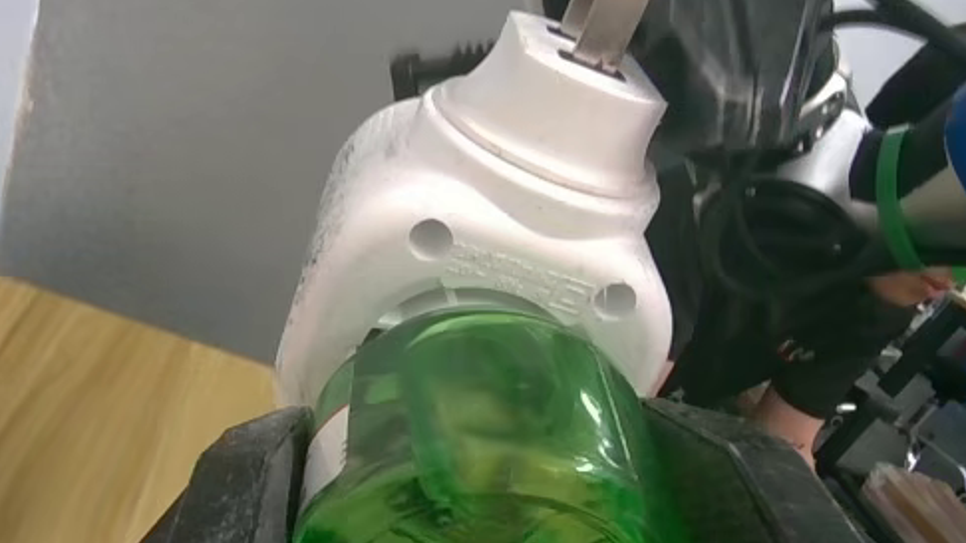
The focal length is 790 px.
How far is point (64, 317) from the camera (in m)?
0.52
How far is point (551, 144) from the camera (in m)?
0.11
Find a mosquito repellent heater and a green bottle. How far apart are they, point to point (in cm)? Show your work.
Mosquito repellent heater: at (470, 233), depth ~ 9.8 cm
Green bottle: at (483, 532), depth ~ 7.6 cm
Offset in the image plane ~ 3.2 cm
Depth offset = 9.8 - 7.6 = 2.2 cm
Straight-line distance = sqrt(offset in the image plane**2 + depth offset**2) = sqrt(3.2**2 + 2.2**2) = 3.9 cm
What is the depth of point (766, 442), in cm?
7.6
